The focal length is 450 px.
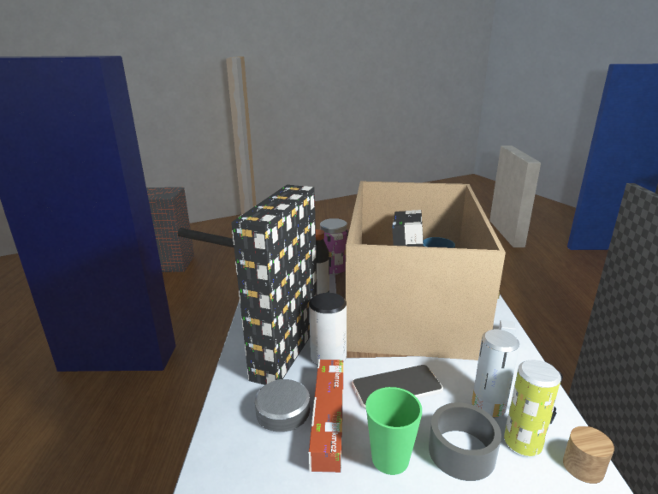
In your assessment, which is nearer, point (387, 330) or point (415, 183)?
point (387, 330)

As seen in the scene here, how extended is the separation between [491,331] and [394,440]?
228mm

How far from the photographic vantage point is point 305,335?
2.836ft

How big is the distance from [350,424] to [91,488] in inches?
45.43

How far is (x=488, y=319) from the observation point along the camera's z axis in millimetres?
785

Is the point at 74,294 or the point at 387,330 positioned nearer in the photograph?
the point at 387,330

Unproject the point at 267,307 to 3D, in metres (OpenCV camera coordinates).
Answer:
(-0.096, 0.095, 0.700)

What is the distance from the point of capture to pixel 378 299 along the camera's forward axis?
79.6cm

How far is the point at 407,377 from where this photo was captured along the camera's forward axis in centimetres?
77.4

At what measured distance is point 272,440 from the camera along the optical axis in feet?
2.19

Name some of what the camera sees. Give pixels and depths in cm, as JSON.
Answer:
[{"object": "cup", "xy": [390, 439], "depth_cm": 57.3}, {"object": "can", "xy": [531, 407], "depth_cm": 59.7}, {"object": "cylinder", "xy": [588, 455], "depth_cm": 58.1}]

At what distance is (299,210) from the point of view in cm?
75.3

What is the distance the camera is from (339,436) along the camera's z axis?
62.5 centimetres

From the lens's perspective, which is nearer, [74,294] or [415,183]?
[415,183]

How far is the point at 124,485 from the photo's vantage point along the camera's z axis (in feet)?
4.63

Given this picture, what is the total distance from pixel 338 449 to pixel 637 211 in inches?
37.60

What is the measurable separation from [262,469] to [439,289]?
15.58 inches

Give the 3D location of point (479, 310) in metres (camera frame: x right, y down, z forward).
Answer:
(0.261, 0.110, 0.780)
